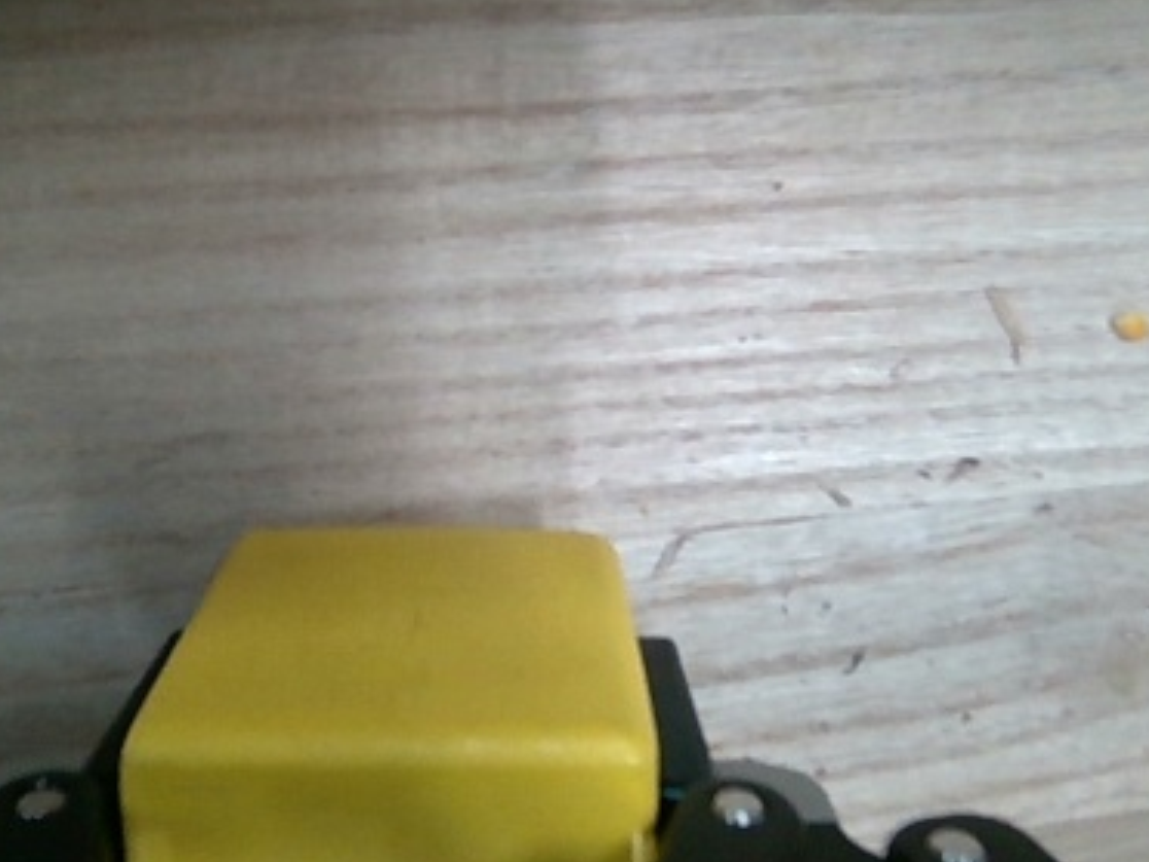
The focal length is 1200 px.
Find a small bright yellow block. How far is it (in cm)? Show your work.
Position in the image: (393, 749)
Opposite edges: (125, 766), (656, 766)
Span in pixels = 656 − 125 = 531 px
Actual span ≈ 4.9 cm
Distance = focal length × actual span ÷ span in pixels = 1200 × 4.9 ÷ 531 = 11.1 cm
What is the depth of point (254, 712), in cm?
11.3
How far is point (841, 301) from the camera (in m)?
0.18
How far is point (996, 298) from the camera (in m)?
0.18
